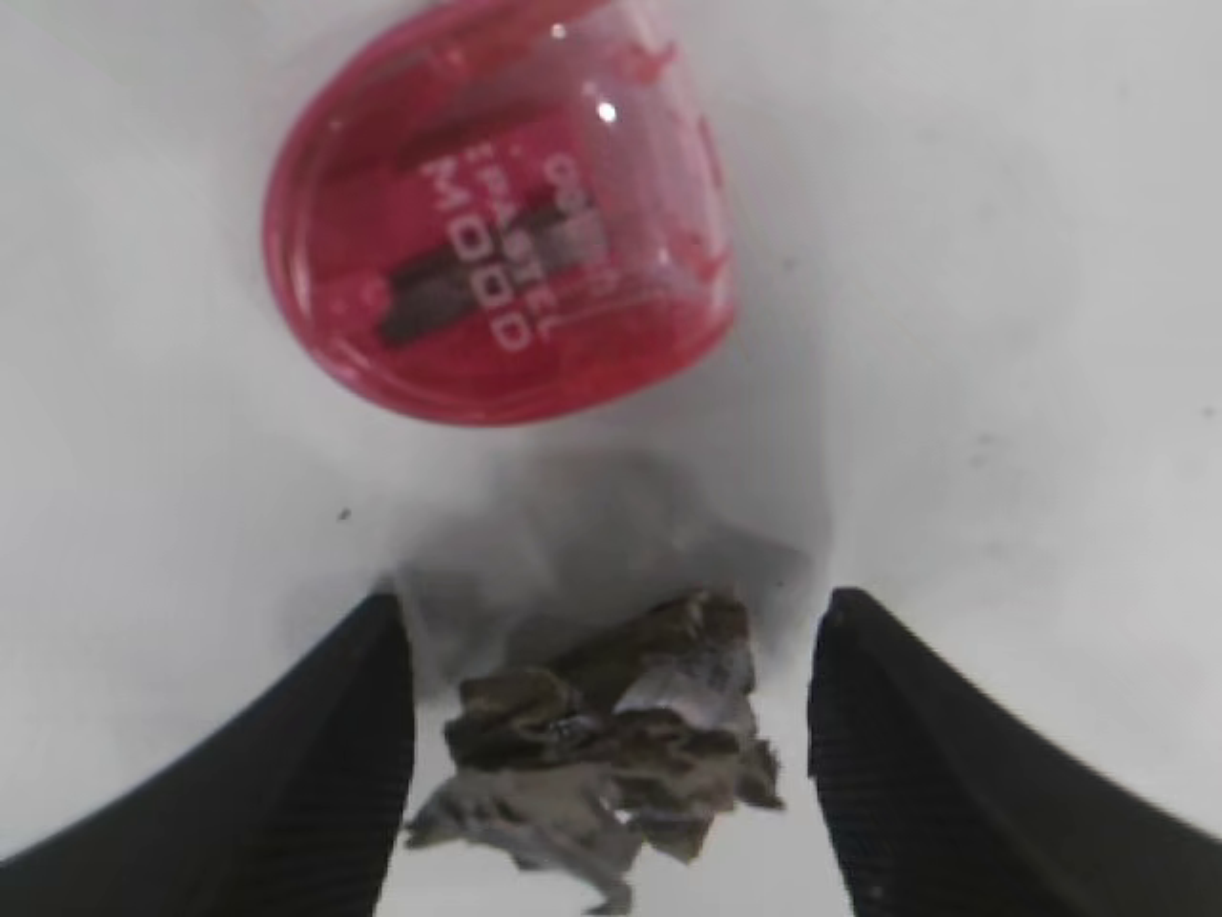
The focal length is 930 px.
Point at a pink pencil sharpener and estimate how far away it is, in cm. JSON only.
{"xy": [503, 260], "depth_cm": 8.3}
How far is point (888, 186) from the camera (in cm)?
10.1
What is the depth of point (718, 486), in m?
0.116
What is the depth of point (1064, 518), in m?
0.125
